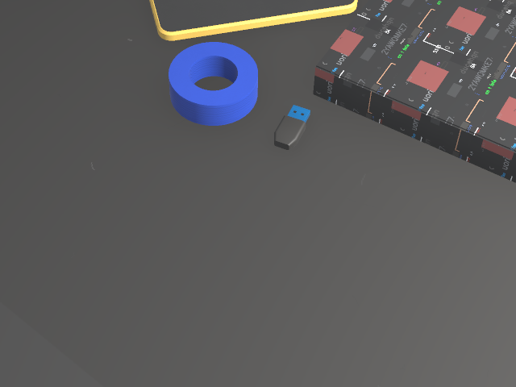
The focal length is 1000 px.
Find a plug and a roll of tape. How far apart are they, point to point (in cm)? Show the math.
Plug: at (291, 127), depth ≈ 63.9 cm
Roll of tape: at (213, 101), depth ≈ 63.7 cm
Offset across the image ≈ 5.2 cm
Depth offset = 63.9 - 63.7 = 0.2 cm
Straight-line distance = √(offset across the image² + depth offset²) = √(5.2² + 0.2²) = 5.2 cm
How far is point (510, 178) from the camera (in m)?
0.624
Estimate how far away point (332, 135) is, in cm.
64.6
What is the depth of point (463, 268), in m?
0.584
